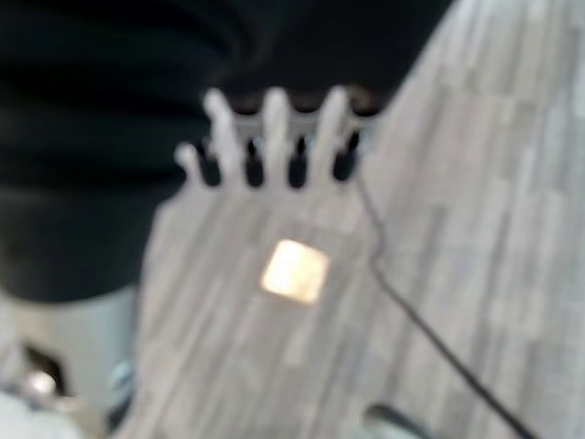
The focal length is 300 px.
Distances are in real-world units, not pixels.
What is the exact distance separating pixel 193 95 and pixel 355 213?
2.162ft

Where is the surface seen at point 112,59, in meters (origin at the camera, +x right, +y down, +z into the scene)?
(-0.031, -0.027, 0.053)

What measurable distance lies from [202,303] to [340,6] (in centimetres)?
66.3

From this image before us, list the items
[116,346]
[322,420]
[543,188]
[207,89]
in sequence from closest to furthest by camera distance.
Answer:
[207,89] < [116,346] < [322,420] < [543,188]

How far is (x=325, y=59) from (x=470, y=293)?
0.661 metres

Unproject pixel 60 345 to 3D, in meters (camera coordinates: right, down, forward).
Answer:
(-0.065, 0.035, 0.082)

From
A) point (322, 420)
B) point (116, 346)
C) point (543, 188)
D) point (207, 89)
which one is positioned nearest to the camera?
point (207, 89)

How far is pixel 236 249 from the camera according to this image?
699 mm

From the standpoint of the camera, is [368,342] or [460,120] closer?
[368,342]

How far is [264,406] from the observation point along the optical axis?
0.565 m

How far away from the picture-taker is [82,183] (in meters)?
0.062

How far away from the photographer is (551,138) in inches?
28.68

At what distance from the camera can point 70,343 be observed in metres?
0.083

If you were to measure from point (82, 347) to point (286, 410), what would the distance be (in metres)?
0.574

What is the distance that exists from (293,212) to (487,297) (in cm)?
43.2

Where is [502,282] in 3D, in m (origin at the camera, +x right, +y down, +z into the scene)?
(0.414, 0.126, 0.615)

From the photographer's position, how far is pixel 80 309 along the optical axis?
0.258 feet

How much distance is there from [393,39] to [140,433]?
0.744m

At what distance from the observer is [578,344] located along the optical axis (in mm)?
557

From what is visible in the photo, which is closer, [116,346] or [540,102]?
[116,346]

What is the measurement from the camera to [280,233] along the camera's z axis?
704 millimetres

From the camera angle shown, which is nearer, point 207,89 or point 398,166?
point 207,89

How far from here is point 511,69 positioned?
32.22 inches
